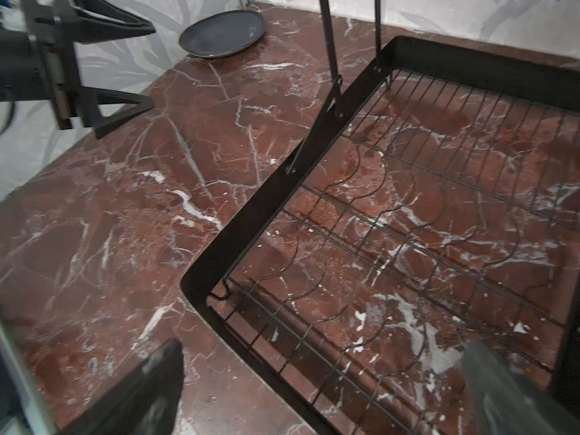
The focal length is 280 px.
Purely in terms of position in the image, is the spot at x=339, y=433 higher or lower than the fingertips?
lower
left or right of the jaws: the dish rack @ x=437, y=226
right
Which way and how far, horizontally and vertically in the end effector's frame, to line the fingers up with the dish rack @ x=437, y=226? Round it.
right 13 centimetres and down 9 centimetres
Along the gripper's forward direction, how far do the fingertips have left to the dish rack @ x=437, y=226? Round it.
20 centimetres
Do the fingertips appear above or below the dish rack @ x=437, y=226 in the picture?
below
